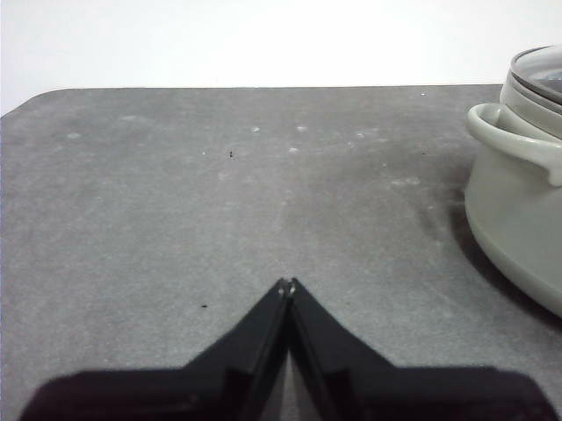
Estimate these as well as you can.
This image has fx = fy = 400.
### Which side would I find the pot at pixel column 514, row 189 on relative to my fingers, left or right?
right

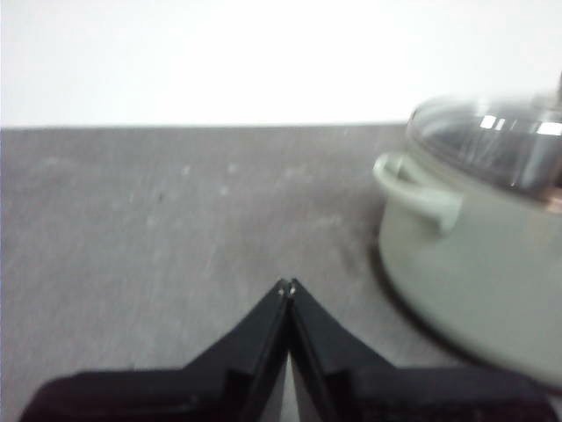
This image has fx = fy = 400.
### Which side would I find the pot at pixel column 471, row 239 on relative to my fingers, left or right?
right

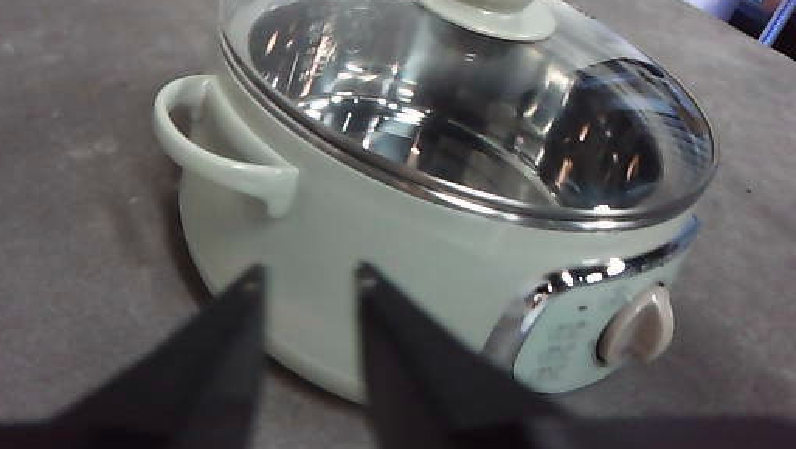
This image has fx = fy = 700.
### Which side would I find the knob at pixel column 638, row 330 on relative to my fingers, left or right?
right

